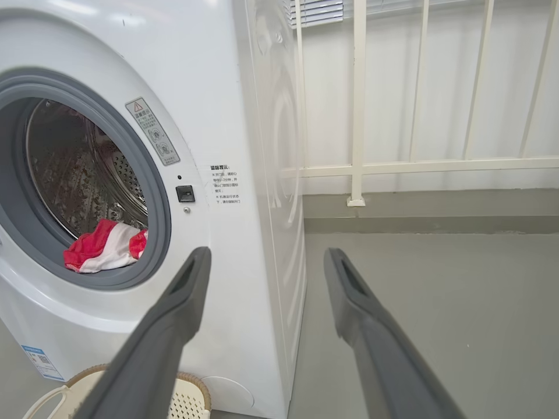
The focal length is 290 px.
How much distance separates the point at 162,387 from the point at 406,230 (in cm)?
124.1

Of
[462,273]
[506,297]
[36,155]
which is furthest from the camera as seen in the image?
[462,273]

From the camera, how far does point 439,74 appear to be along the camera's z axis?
1142 mm

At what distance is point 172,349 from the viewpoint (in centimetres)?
6.9

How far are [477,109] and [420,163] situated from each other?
10.23 inches

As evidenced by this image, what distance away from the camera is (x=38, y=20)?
30.4 centimetres

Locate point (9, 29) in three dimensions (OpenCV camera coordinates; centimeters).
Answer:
(-31.8, -21.4, 31.5)

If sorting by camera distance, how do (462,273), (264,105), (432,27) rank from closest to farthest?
1. (264,105)
2. (462,273)
3. (432,27)

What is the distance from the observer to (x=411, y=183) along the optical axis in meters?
1.371

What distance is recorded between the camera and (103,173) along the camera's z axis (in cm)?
77.9

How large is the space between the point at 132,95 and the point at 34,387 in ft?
2.547

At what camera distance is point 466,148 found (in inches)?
46.29

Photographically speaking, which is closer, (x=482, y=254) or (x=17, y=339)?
(x=17, y=339)

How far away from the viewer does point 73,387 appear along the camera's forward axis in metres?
0.471

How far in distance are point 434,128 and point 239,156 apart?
114.6cm

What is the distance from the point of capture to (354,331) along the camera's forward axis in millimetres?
80

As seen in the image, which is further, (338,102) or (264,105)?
(338,102)

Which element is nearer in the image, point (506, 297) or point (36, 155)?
point (36, 155)

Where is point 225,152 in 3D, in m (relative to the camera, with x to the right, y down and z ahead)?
(-0.060, -0.062, 0.316)

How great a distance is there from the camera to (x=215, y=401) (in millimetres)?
513

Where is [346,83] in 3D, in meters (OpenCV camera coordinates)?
(0.261, -0.500, 1.198)

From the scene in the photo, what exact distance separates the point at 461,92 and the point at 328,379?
1.135m

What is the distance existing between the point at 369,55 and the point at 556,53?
625mm
